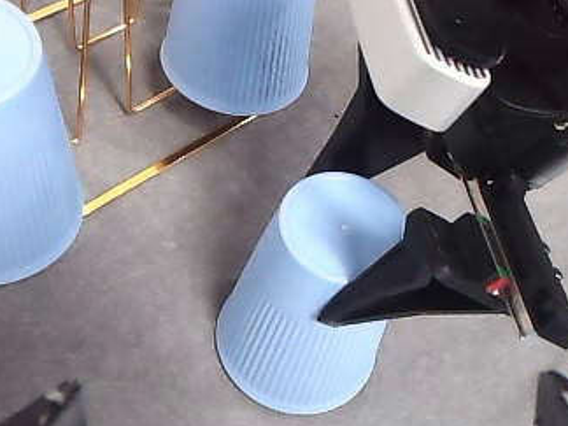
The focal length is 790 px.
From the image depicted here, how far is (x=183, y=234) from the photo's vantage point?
434mm

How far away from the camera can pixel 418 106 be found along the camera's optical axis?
0.242m

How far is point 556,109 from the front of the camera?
10.20 inches

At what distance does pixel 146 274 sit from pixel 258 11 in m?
0.146

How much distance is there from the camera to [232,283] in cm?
42.6

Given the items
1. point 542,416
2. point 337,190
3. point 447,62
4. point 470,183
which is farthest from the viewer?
point 337,190

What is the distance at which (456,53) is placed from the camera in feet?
0.761

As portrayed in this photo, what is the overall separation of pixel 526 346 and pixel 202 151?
8.51 inches

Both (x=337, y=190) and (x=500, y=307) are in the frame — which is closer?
(x=500, y=307)

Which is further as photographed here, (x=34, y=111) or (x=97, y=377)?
(x=97, y=377)

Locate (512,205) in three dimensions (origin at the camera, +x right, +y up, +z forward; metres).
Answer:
(0.080, 0.002, 0.277)

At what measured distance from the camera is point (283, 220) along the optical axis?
30.5 centimetres

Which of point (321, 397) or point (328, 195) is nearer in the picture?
point (328, 195)

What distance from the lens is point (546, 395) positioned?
117mm

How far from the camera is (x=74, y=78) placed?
0.471 metres

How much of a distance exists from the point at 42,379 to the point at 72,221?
7.9 centimetres

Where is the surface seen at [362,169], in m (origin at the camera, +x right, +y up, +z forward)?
(0.032, 0.018, 0.327)

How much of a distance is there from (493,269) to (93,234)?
0.228 meters

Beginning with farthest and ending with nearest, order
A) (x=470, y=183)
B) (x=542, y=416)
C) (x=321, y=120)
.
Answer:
(x=321, y=120), (x=470, y=183), (x=542, y=416)

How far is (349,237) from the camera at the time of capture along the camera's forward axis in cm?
30.4

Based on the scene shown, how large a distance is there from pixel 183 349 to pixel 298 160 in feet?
0.457

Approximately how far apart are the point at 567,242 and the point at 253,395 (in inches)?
8.96

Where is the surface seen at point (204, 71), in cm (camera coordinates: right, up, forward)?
(-4.1, 7.3, 41.0)
